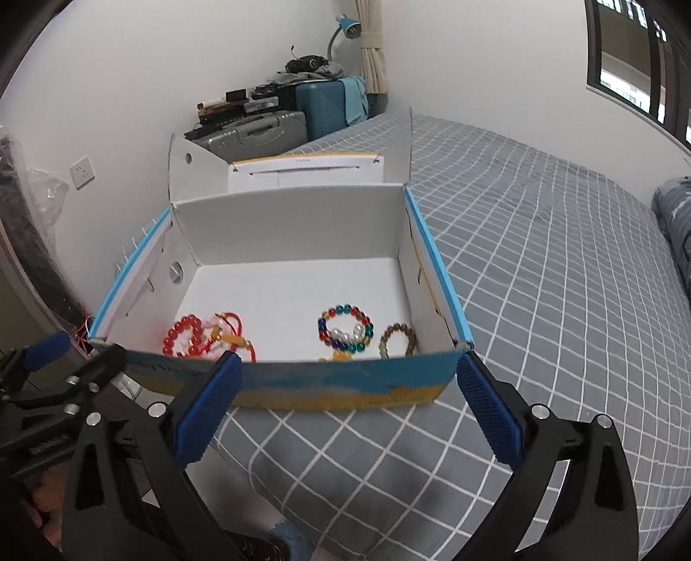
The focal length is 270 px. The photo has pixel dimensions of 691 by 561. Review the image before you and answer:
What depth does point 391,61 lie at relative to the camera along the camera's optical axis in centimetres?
98.5

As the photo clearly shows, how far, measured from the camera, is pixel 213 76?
710 millimetres

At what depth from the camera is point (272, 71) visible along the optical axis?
2.921 ft

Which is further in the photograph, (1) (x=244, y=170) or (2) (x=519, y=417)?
(1) (x=244, y=170)

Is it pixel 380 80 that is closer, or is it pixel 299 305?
pixel 299 305

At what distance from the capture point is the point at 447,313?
0.642 feet

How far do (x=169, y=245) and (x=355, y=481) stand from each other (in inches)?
14.38

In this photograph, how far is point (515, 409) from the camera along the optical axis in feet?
0.22

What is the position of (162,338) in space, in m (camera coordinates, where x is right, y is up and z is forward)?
(-0.251, -0.076, 0.280)

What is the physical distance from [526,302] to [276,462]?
37.8cm

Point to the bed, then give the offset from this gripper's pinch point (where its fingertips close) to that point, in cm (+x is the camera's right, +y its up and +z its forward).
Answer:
[539,268], offset (33.4, 6.0, 26.2)

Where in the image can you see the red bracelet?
[184, 330]

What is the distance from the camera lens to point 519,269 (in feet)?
1.27

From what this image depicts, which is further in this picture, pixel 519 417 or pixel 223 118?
pixel 223 118

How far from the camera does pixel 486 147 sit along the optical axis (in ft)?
2.75

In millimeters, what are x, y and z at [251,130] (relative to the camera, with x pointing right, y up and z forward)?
(-353, 527, 776)

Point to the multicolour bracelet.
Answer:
(345, 327)

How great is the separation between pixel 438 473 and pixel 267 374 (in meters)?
0.17

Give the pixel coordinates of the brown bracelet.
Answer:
[397,339]

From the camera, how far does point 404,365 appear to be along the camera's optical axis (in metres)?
0.17

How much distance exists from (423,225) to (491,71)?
111.1cm
